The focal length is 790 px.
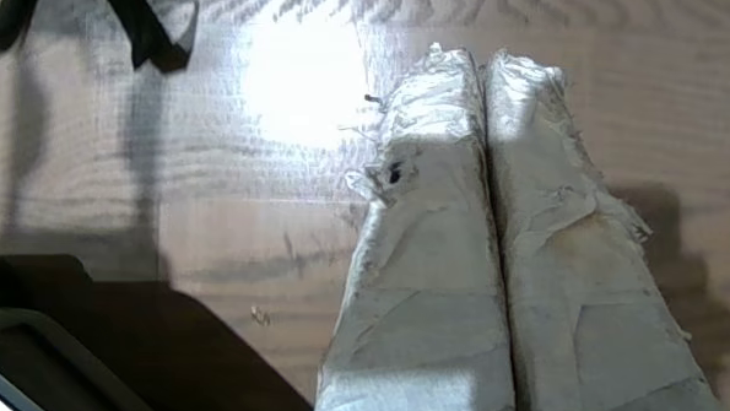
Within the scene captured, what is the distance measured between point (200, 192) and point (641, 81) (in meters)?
0.34

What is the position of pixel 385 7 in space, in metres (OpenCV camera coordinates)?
(0.016, -0.147, 0.581)

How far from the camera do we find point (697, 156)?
22.34 inches

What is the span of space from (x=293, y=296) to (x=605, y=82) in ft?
0.92

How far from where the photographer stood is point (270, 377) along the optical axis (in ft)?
2.01

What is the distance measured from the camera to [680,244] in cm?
57.5

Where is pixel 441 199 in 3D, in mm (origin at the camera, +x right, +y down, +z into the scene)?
(9, -1, 91)

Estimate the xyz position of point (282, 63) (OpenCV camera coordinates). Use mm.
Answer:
(-61, -107, 592)

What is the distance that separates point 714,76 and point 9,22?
527 millimetres

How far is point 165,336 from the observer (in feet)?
2.03

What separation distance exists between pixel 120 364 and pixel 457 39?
351mm

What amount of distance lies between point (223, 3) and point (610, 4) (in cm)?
28.8

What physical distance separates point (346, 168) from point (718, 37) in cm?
29.0

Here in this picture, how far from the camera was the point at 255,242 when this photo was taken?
1.987 ft

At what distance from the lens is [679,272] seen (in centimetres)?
57.6

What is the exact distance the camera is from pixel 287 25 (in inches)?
23.22

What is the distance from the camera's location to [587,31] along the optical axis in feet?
1.86

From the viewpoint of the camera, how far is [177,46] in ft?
1.96
